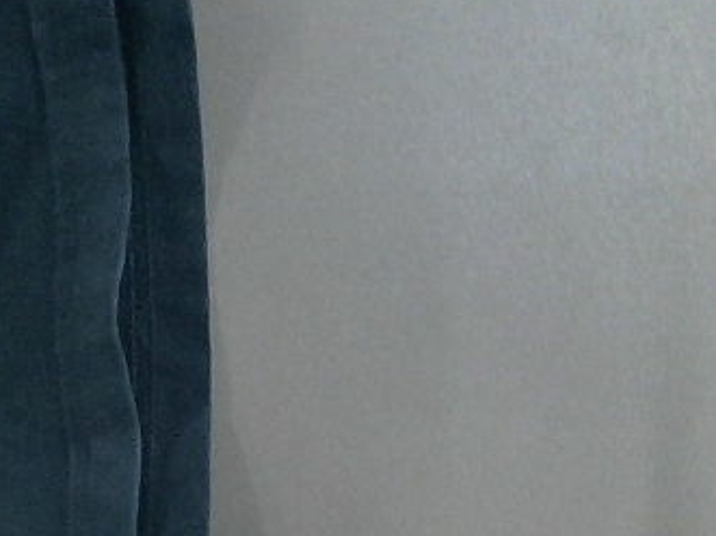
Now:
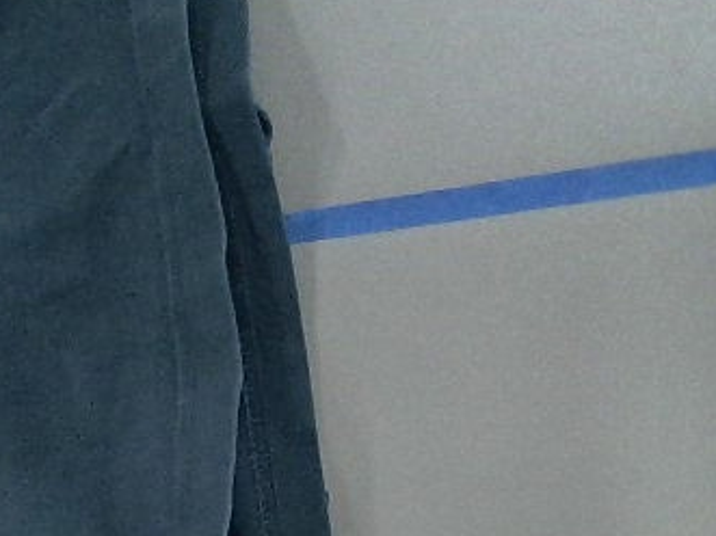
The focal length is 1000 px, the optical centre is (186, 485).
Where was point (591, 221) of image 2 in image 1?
out of view
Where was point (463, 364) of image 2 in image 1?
out of view
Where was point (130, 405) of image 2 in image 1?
out of view
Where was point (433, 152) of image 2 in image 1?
out of view
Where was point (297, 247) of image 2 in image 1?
out of view
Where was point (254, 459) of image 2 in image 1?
out of view
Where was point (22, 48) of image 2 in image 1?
out of view
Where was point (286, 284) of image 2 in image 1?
out of view
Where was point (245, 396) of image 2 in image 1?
out of view
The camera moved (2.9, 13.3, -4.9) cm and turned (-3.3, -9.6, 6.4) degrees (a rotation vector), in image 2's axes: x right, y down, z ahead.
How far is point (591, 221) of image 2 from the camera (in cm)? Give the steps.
In image 1: out of view, so can't triangulate
Estimated depth: about 28.6 cm
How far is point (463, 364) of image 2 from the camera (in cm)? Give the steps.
In image 1: out of view, so can't triangulate
Estimated depth: about 29.8 cm
